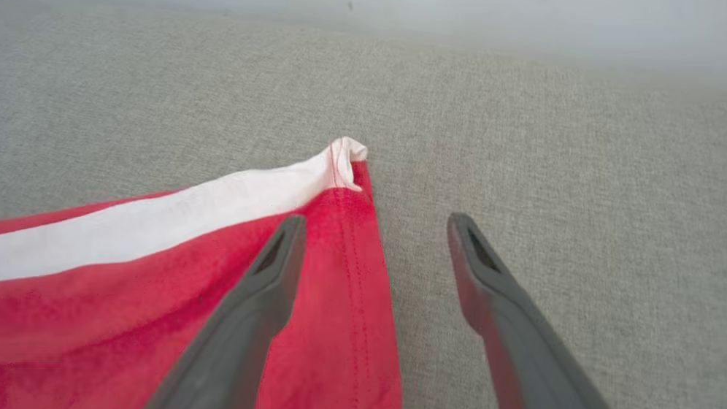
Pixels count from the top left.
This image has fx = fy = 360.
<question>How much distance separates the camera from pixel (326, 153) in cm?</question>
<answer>19.1 cm</answer>
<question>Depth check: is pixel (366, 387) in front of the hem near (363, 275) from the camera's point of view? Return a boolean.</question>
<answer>true</answer>
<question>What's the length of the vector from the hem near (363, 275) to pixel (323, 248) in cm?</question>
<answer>2.3 cm</answer>
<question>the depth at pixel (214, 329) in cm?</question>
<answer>7.1 cm</answer>
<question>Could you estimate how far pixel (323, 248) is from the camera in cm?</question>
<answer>17.0 cm</answer>
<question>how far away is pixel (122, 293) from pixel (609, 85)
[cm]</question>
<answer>28.5 cm</answer>
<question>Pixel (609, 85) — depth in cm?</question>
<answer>21.0 cm</answer>
